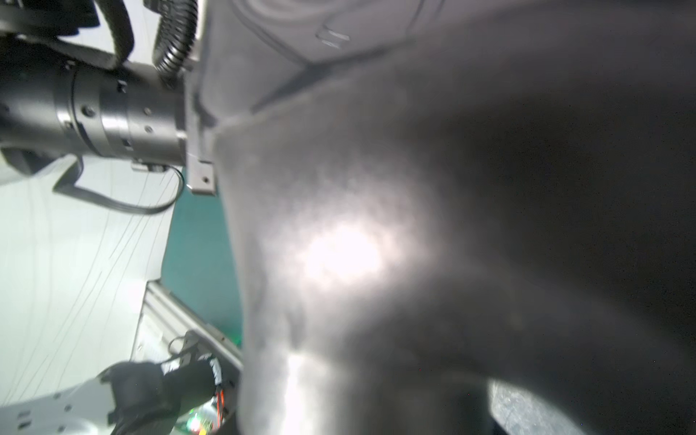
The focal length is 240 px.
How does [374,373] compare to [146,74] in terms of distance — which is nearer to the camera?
[374,373]

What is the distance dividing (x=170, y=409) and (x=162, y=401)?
17 millimetres

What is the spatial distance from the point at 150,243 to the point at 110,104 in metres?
0.570

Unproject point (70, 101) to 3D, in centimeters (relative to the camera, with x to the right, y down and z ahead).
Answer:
(-14.4, -5.5, 12.6)

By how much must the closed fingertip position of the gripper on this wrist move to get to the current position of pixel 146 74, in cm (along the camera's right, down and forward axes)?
(-11.2, -12.3, 3.9)

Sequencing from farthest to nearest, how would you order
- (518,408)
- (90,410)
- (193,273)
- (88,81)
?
(193,273), (90,410), (518,408), (88,81)

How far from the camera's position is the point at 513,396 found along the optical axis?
0.213 meters

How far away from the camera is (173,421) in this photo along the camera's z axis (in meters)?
0.330

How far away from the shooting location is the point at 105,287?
21.00 inches

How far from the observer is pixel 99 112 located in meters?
0.130

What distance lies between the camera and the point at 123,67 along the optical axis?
13.0 cm

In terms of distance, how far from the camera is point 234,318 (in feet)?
1.330

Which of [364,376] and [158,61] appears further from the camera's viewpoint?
[158,61]

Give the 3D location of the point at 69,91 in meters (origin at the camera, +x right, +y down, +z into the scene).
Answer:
(-0.144, -0.060, 0.126)

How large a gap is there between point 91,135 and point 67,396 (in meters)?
0.301

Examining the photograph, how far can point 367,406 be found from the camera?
0.176ft

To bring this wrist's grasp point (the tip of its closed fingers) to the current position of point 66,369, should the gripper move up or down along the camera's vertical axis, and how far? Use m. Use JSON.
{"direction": "down", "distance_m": 0.252}

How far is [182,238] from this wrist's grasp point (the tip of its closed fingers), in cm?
53.6

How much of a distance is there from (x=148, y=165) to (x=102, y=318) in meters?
0.623

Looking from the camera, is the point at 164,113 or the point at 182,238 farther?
the point at 182,238

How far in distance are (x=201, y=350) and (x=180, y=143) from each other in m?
0.412

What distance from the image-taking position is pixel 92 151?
141 mm

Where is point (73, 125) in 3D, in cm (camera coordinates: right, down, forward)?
(-14.8, -4.5, 13.0)

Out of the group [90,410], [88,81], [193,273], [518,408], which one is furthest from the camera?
[193,273]

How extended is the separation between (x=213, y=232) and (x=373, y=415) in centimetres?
47.7

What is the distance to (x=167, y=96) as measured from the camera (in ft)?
0.439

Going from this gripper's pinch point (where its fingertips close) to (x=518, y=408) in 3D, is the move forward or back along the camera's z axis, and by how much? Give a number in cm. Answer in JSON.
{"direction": "forward", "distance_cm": 11.6}
